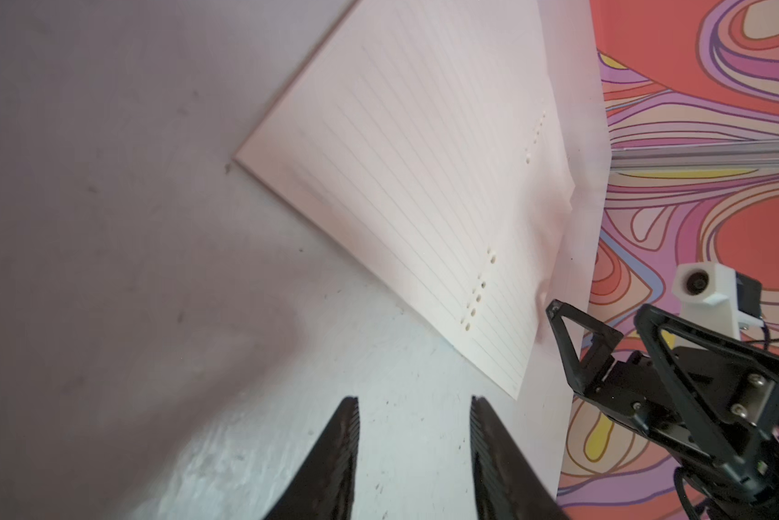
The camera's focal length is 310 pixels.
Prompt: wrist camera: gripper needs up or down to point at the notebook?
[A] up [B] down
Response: A

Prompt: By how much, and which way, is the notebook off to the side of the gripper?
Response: left: 0.3cm

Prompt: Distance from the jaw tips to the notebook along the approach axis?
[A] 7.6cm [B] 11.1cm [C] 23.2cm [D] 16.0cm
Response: A

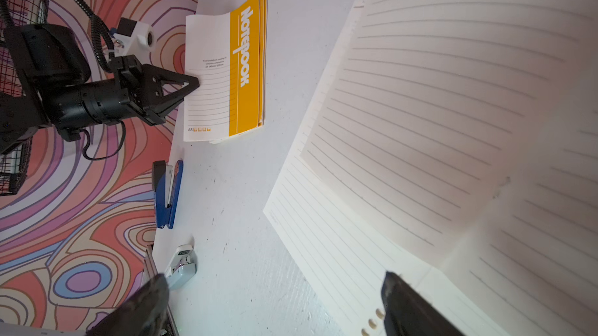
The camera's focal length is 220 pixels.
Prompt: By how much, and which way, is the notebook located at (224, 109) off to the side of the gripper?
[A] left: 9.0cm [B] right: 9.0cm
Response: A

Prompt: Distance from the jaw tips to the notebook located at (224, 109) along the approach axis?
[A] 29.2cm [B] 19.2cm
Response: A

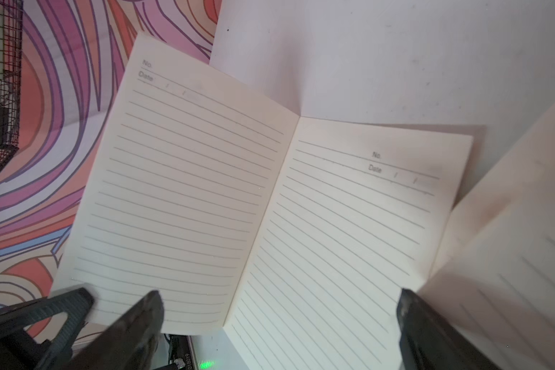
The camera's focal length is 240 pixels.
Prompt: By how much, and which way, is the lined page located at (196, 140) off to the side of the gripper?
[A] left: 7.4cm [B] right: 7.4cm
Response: A

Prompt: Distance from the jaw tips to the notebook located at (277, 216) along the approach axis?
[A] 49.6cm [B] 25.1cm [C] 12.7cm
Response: C

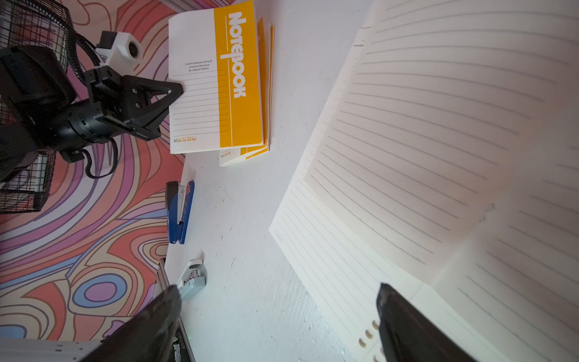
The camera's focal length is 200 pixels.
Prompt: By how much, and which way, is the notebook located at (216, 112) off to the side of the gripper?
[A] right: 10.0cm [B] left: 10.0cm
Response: B

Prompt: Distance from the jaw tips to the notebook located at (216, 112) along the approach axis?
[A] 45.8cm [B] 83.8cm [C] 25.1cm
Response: C

